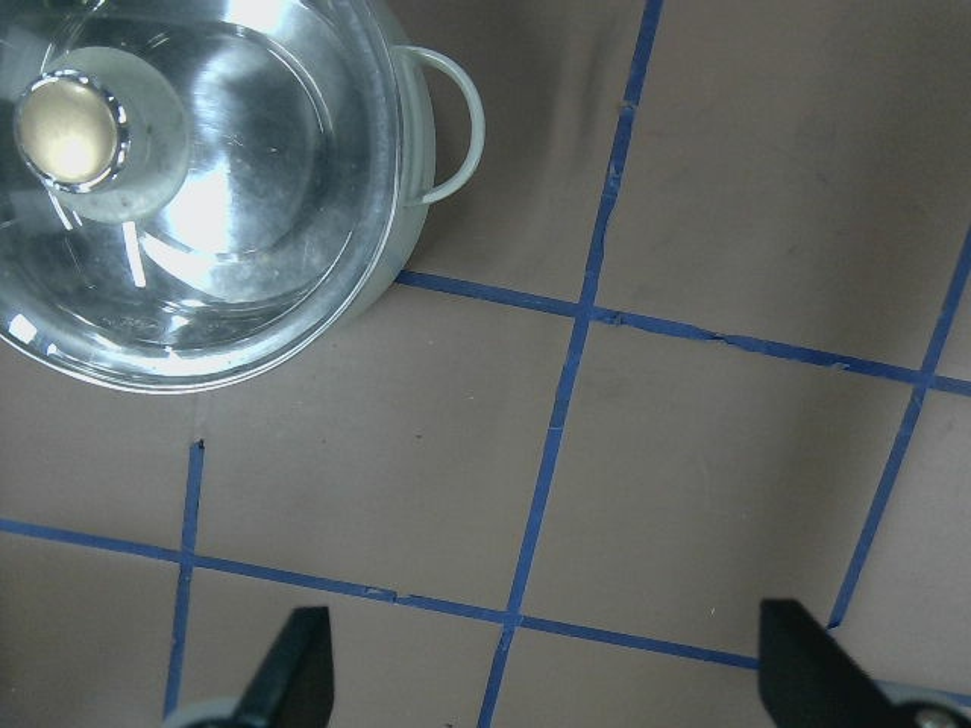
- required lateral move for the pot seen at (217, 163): left
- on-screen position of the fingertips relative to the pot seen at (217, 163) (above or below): below
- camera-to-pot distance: 39.4 cm
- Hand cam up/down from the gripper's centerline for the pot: up
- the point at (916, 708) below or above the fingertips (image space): below
